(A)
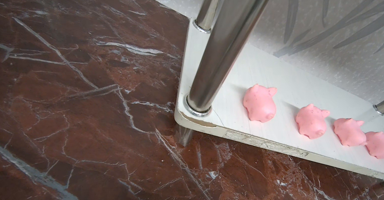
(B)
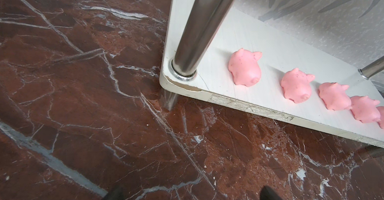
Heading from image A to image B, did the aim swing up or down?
down

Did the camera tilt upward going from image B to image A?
yes

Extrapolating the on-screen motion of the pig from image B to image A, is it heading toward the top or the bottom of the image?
the bottom

